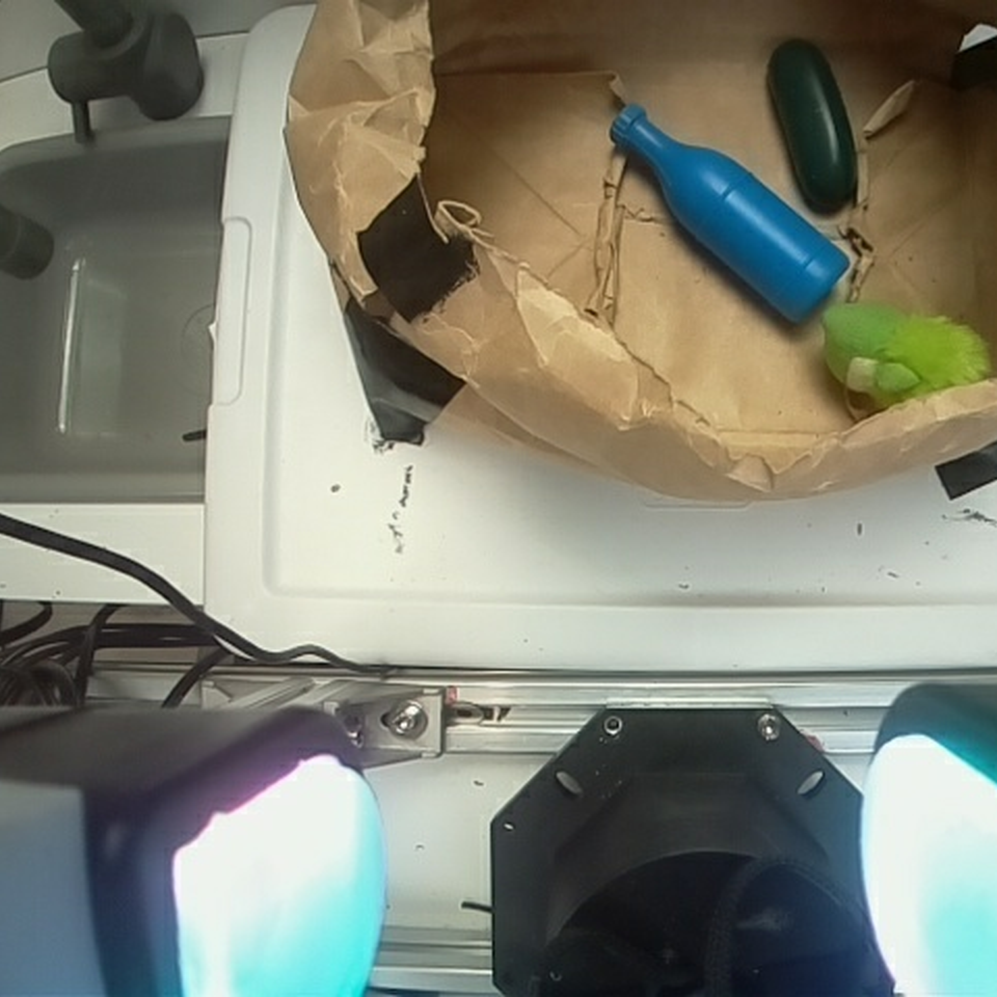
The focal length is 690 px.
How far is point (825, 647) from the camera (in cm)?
27.8
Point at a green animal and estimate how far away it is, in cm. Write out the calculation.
Position in the image: (912, 354)
Endpoints: (825, 359), (985, 346)
Size in pixels = sqrt((985 - 825)^2 + (359 - 346)^2) = 161 px
Real size: about 5.5 cm
Distance = focal length * real size / size in pixels = 690 * 5.5 / 161 = 23.6 cm
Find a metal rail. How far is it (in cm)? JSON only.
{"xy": [568, 692], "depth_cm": 27.9}
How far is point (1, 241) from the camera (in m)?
0.231
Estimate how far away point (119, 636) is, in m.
0.307
